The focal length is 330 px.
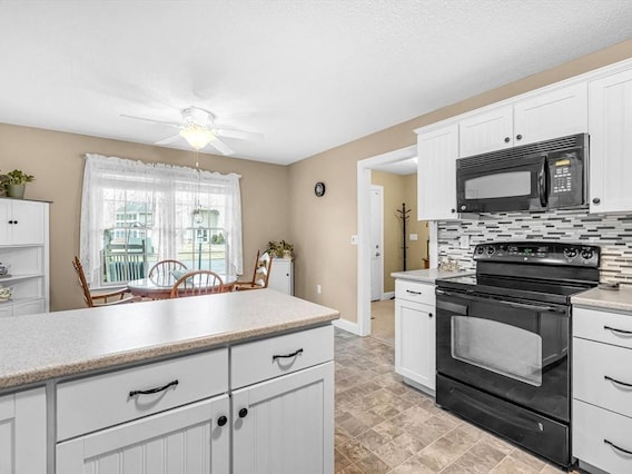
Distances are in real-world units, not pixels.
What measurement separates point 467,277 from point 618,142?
1194mm

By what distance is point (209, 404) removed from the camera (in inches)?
42.7

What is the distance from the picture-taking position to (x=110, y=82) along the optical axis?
261 centimetres

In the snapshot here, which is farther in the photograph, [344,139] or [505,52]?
[344,139]

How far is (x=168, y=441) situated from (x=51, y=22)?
91.6 inches

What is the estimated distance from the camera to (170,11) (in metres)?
1.80

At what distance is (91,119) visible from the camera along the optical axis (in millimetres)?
3417

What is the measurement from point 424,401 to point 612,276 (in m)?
1.50

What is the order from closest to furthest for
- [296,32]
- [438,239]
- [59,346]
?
[59,346] → [296,32] → [438,239]

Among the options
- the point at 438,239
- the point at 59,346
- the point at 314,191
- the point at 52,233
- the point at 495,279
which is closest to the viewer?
the point at 59,346

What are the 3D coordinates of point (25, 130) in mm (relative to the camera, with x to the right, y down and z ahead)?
(-3235, -1180, 3618)

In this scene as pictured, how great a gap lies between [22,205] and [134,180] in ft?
3.95

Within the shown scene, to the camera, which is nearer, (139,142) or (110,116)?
(110,116)

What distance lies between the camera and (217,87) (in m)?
2.70

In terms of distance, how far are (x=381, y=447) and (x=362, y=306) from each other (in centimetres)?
218

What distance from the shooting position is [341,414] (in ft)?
7.60

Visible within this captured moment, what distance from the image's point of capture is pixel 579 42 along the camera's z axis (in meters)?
2.12

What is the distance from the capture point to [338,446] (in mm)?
1958

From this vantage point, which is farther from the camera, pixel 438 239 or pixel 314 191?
pixel 314 191

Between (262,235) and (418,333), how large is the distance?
3.34 m

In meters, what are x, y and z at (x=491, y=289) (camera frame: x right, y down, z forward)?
(1.09, 0.33, 2.05)

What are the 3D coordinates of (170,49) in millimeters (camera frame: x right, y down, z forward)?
(-959, -1236, 2158)

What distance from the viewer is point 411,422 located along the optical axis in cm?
222
